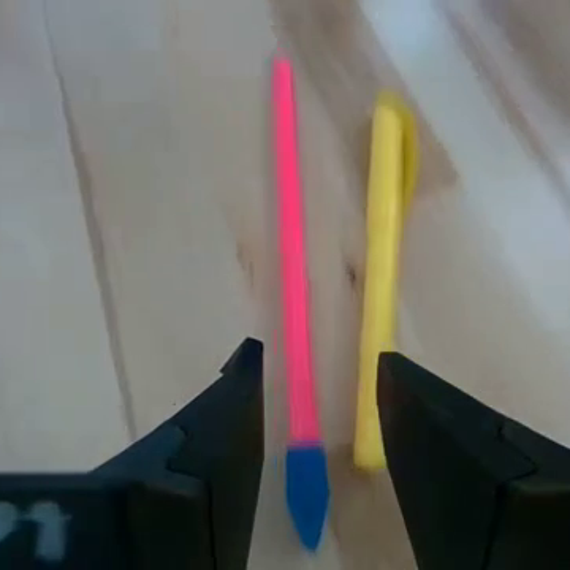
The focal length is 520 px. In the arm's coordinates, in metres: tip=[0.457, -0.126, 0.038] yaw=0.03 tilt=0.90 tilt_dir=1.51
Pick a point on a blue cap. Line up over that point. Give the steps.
Blue cap: pixel (304, 491)
Going straight down, the gripper lands at: (303, 429)
Offset right in the image ≈ 0.000 m
Offset up in the image ≈ -0.016 m
Image right, in the arm's axes = (cos(yaw), sin(yaw)) = (cos(0.03), sin(0.03)) = (1.000, 0.030)
Image up, in the arm's axes = (-sin(yaw), cos(yaw)) = (-0.030, 1.000)
Move = offset right · image right + offset up · image up = 0.000 · (1.000, 0.030) + (-0.016) · (-0.030, 1.000) = (0.000, -0.016) m
Target = tip + move = (0.457, -0.126) + (0.000, -0.016) = (0.457, -0.142) m
Distance to move = √(0.000² + (-0.016)²) = 0.016 m
Lined up before the move (within 0.02 m)? 0.016 < 0.02, so yes
